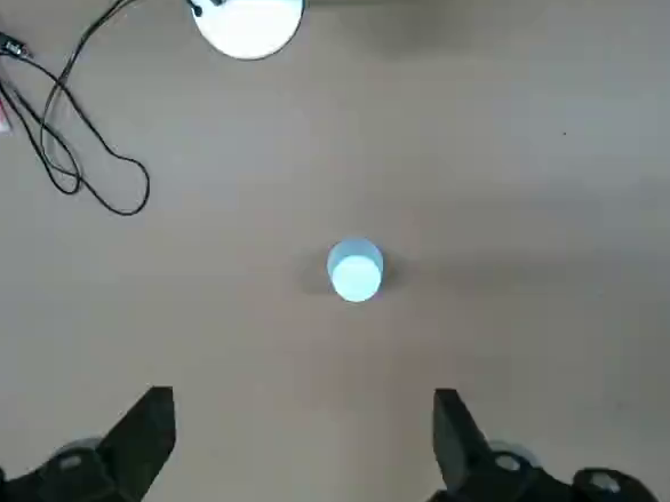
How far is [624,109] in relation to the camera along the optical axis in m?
0.568

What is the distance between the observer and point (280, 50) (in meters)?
0.565

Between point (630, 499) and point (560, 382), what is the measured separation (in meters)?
0.624

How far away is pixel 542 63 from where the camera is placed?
56.1 cm

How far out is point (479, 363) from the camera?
63.0 centimetres

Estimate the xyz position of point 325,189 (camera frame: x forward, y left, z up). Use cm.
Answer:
(59.3, 1.3, 8.2)

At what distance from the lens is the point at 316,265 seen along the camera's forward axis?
0.611m

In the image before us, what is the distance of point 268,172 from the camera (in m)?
0.591

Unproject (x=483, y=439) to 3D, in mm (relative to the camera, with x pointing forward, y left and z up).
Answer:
(110, -37, -47)

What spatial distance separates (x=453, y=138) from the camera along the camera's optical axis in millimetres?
579

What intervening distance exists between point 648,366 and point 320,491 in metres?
0.509

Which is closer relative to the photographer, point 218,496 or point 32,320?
point 32,320

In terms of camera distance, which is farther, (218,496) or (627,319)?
(218,496)

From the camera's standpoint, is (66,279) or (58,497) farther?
(66,279)

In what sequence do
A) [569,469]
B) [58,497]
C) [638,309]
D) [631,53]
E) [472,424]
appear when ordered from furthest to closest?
[569,469]
[638,309]
[631,53]
[472,424]
[58,497]

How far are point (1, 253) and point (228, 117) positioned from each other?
37.8 centimetres

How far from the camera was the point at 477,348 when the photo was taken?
0.626m

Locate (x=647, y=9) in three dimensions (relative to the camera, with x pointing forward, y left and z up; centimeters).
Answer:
(54.8, -38.5, 29.7)

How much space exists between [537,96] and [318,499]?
2.138 ft

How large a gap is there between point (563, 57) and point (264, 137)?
0.393 m

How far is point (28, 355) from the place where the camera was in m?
0.642

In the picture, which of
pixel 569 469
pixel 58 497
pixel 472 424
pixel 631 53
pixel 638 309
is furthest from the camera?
pixel 569 469
